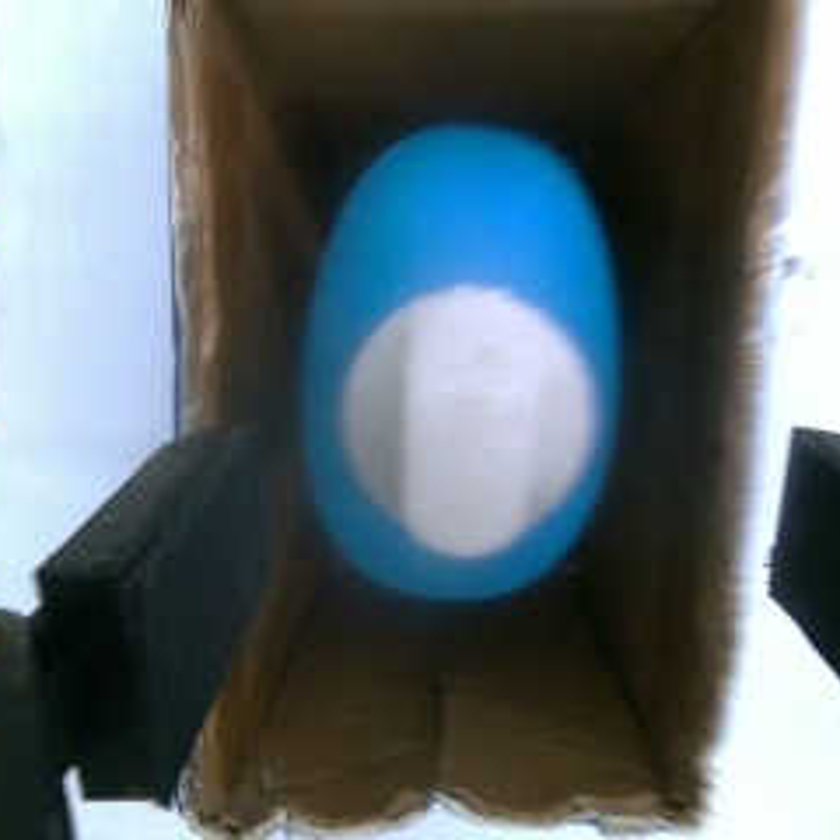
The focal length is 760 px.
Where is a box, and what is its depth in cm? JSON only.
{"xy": [670, 96], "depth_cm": 16.4}
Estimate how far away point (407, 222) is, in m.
0.12
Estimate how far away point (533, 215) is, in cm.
12.8
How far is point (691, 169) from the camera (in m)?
0.15
